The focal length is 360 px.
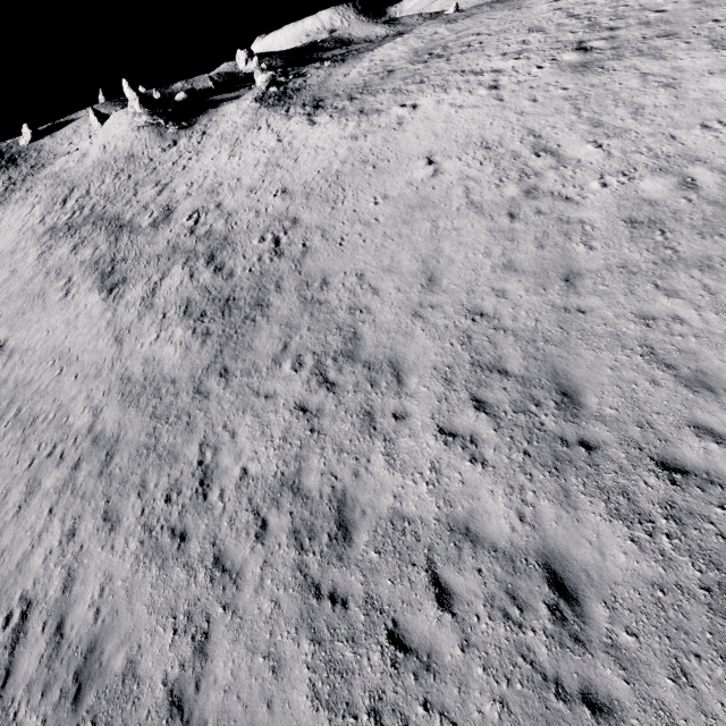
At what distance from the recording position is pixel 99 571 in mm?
8609

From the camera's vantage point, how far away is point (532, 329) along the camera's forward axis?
32.4ft

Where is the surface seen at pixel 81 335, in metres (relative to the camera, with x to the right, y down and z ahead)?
(-12.95, -1.28, 16.67)

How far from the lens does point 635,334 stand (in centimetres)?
889

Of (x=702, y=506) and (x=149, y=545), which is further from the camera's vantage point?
(x=149, y=545)

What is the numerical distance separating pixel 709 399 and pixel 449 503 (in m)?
5.65

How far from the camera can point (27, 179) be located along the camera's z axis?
4478cm

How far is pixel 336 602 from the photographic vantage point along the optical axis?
6766mm

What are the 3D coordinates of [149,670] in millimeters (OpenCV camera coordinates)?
(-4036, 5813, 6852)

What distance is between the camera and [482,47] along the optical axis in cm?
2509

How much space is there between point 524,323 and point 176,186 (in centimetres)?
2743

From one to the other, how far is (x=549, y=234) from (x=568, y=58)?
14544mm

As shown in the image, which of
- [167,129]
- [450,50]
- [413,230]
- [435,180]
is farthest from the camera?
[167,129]

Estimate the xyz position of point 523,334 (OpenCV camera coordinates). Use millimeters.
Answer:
(4363, -786, 9867)

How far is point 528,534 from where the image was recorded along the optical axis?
6.66 meters

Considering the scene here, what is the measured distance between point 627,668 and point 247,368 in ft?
36.1

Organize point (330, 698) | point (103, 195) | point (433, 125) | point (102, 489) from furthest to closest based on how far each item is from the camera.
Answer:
point (103, 195) > point (433, 125) > point (102, 489) > point (330, 698)

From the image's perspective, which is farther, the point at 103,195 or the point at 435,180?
the point at 103,195

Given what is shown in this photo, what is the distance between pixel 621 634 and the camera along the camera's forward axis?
213 inches

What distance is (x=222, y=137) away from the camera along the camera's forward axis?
106ft

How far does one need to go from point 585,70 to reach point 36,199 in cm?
4781

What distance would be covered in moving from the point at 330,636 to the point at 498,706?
2791mm

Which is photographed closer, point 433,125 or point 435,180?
point 435,180
